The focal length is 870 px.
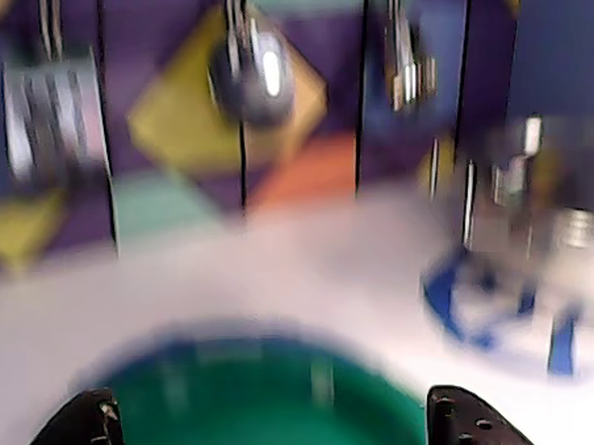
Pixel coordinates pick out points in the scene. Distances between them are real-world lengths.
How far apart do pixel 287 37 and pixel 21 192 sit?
4.77 inches

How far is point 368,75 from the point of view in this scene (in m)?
0.38

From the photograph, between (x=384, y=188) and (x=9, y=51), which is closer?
(x=9, y=51)

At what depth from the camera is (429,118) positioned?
0.40 m

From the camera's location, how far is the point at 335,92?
37.4 cm

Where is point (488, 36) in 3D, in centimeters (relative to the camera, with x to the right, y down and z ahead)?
(8.9, -8.7, 39.7)

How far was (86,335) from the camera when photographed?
0.30 metres

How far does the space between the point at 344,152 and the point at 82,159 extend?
0.12 metres

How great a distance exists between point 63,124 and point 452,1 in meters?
0.18

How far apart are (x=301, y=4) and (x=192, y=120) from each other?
0.211 feet

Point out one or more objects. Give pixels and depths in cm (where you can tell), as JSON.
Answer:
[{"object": "counter", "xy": [32, 330], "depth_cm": 30.1}, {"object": "lid", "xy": [255, 440]}]

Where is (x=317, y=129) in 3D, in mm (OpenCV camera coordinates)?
(9, -41, 378)

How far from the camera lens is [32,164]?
12.24 inches

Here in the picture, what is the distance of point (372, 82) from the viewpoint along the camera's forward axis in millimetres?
380

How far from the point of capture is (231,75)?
1.100ft

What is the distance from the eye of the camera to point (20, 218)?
1.076 feet
